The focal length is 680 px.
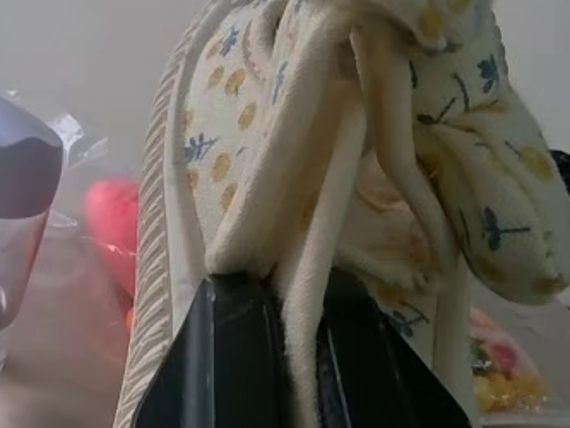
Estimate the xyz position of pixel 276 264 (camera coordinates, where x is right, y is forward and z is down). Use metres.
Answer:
(-0.001, 0.084, 0.006)

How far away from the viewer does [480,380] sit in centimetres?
44.2

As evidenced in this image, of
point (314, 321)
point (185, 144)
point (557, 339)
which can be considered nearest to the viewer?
point (314, 321)

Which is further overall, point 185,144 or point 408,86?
point 185,144

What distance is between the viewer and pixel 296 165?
83 millimetres

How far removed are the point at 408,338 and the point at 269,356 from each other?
0.04 metres

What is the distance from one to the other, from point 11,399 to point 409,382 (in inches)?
11.17

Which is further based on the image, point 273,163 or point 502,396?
point 502,396

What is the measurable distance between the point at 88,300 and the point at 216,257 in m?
0.29

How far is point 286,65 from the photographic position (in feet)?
0.28

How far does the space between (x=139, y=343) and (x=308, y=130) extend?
49mm

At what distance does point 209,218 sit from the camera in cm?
10.5

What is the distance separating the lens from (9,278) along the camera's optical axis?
0.27m

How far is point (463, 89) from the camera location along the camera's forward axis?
0.09 m

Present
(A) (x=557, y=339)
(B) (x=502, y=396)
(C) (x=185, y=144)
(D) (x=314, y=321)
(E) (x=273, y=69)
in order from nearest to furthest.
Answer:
1. (D) (x=314, y=321)
2. (E) (x=273, y=69)
3. (C) (x=185, y=144)
4. (B) (x=502, y=396)
5. (A) (x=557, y=339)

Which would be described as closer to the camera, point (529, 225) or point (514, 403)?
point (529, 225)

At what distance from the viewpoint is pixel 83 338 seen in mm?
349

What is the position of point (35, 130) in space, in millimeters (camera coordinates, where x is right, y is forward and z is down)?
(-95, 251, -32)

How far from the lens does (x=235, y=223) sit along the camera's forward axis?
3.22 inches

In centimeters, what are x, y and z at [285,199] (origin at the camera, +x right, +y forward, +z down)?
(0.0, 8.3, -0.2)

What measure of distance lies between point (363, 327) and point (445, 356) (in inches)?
1.18

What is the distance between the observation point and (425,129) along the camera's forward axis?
0.09m
